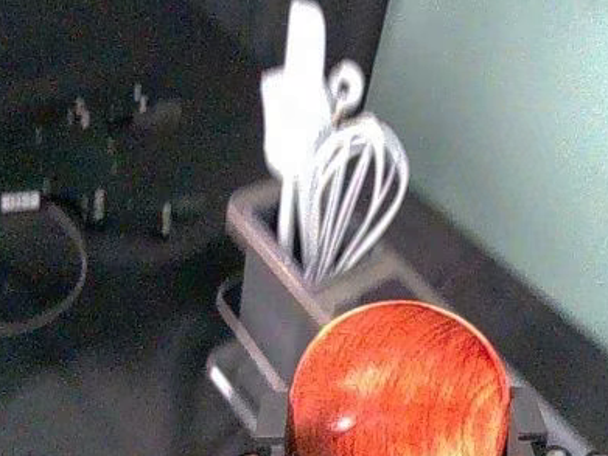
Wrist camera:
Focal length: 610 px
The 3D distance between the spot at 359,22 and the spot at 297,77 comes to 686 mm.
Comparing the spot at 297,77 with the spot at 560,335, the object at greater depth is the spot at 560,335.
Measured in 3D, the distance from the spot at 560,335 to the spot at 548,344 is 19 mm.
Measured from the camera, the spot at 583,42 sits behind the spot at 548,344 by 205 mm.
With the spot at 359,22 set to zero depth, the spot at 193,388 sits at -481 mm.
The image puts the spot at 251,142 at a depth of 644 mm.
